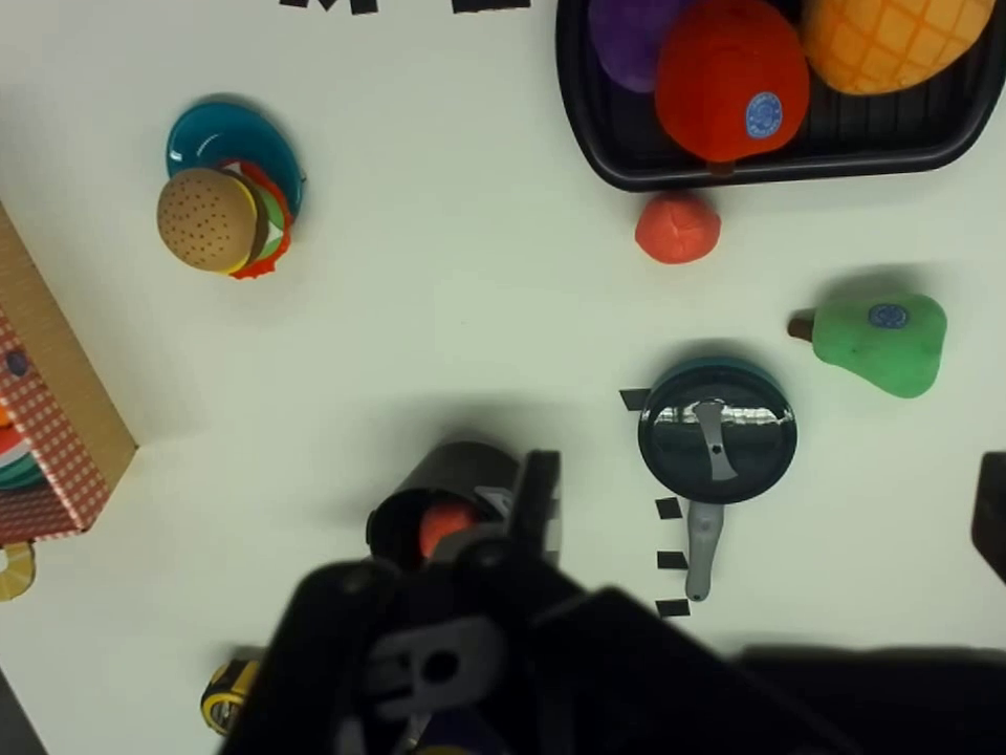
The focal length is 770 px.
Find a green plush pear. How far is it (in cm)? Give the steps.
Location: (884, 346)
Endpoints: (812, 346), (942, 346)
Size in pixels = 942 − 812 = 130 px
Real size ≈ 7.9 cm
Depth = focal length × real size / size in pixels = 770 × 7.9 / 130 = 46.8 cm
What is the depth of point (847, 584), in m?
0.634
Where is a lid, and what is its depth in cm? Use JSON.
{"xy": [720, 436], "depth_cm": 54.4}
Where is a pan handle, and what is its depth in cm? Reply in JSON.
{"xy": [705, 546], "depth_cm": 60.9}
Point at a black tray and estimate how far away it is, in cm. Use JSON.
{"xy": [884, 130], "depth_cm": 46.7}
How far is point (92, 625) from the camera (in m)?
0.767
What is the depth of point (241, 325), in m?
0.594
